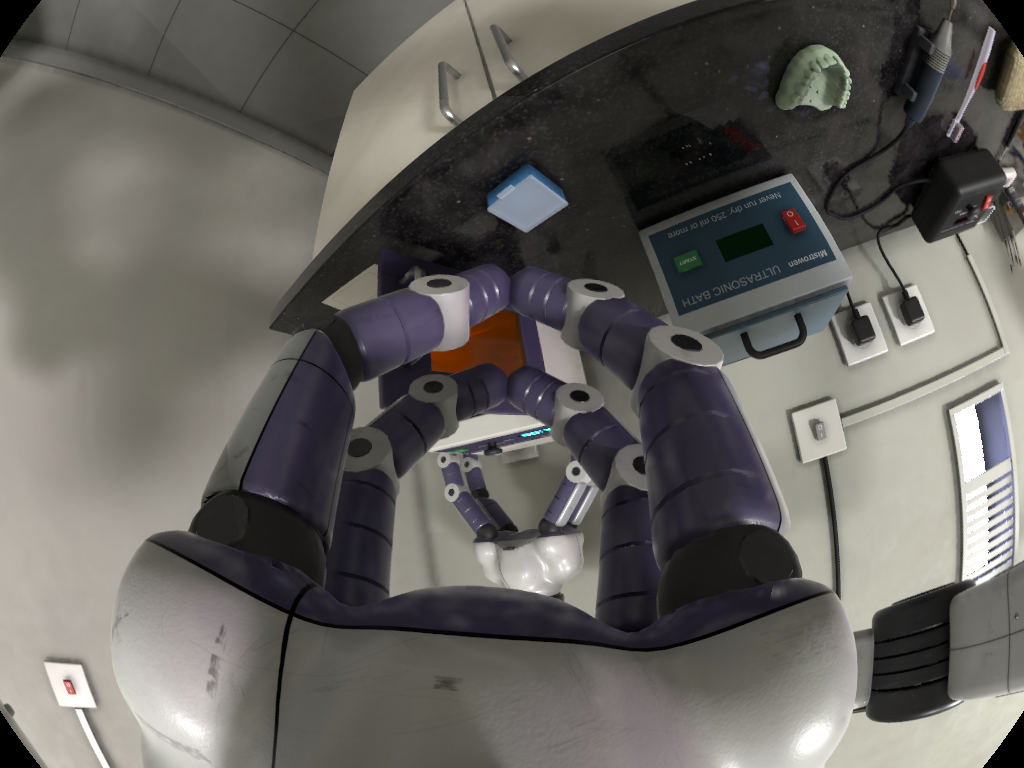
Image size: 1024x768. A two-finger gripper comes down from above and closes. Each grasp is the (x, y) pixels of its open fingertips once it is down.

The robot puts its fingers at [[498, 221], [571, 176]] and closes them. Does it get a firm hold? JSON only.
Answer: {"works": true}

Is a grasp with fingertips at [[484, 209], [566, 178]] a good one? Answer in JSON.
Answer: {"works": true}

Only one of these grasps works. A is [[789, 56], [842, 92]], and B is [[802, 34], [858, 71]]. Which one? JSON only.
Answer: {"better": "A", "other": "slips"}

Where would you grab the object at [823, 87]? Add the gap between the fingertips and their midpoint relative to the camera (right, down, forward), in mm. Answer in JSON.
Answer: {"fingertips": [[781, 115], [838, 48]], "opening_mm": 90, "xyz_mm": [239, -241, 149]}

